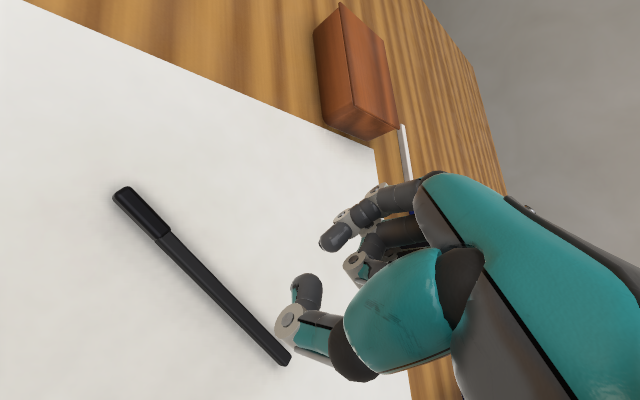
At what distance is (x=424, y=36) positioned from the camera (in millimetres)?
709

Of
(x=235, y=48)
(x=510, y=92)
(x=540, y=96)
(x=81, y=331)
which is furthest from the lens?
(x=510, y=92)

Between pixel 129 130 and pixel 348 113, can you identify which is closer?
pixel 129 130

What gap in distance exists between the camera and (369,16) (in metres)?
0.493

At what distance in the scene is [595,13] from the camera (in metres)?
1.378

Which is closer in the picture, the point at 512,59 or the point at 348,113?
the point at 348,113

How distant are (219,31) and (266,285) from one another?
0.709 feet

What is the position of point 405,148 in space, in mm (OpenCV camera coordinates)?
(130, -78, 440)

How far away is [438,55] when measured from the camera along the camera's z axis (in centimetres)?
76.1

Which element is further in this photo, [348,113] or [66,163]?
[348,113]

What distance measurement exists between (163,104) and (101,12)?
0.213 feet

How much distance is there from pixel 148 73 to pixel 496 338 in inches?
9.06

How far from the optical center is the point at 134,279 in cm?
15.9

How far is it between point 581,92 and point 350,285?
5.726 ft

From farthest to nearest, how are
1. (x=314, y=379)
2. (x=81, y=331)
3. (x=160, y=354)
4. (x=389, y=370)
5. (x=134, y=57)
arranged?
(x=314, y=379) → (x=134, y=57) → (x=160, y=354) → (x=81, y=331) → (x=389, y=370)

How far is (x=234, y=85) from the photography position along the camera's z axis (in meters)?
0.246

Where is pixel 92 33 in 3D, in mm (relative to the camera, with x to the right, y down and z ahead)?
(-137, -100, 174)

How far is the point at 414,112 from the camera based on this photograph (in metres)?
0.534

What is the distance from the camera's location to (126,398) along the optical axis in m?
0.144

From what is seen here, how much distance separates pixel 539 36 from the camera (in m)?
1.525

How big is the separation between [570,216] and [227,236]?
1703 millimetres

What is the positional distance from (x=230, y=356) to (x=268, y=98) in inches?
8.40

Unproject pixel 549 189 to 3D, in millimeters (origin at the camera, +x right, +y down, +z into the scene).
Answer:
(1132, -52, 1431)
